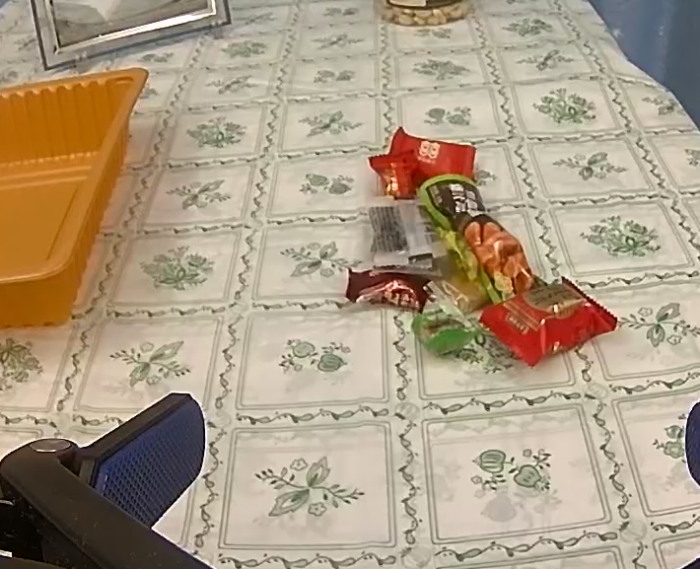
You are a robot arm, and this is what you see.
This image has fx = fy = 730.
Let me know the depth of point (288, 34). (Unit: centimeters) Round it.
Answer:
Approximately 76 centimeters.
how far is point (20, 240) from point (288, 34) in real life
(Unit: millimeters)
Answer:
383 millimeters or so.
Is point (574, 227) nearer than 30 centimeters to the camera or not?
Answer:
no
